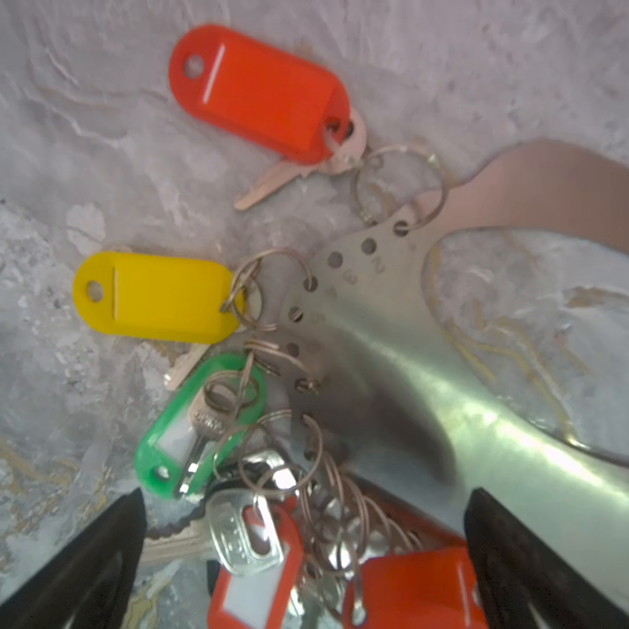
With a barrier placed midway between the yellow tag at x=159, y=296 and the orange-red tag at x=260, y=92, which side of it in the image, right or left, would the arm reach to grab the orange-red tag at x=260, y=92? right
In a mirror-image copy of the picture, is the orange-red tag at x=260, y=92 farther left than the yellow tag at x=159, y=296? yes
